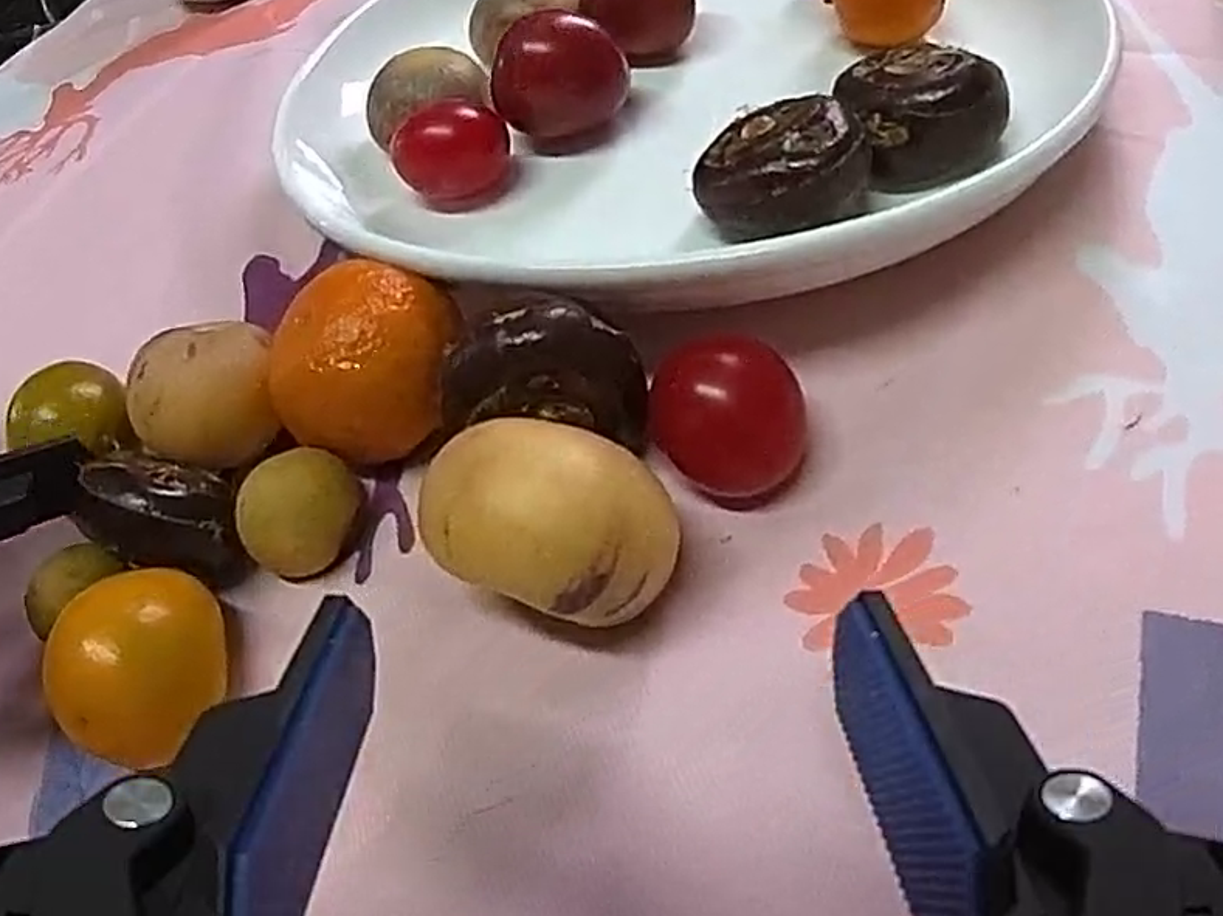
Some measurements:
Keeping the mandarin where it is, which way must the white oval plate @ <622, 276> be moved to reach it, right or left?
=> left
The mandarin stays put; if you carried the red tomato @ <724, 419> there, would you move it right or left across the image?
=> left
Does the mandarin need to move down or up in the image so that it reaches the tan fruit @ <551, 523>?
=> down
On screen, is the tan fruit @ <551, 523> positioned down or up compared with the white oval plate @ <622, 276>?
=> down
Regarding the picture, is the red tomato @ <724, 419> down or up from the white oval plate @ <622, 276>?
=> down
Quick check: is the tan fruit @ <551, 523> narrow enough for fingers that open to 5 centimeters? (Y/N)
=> Y
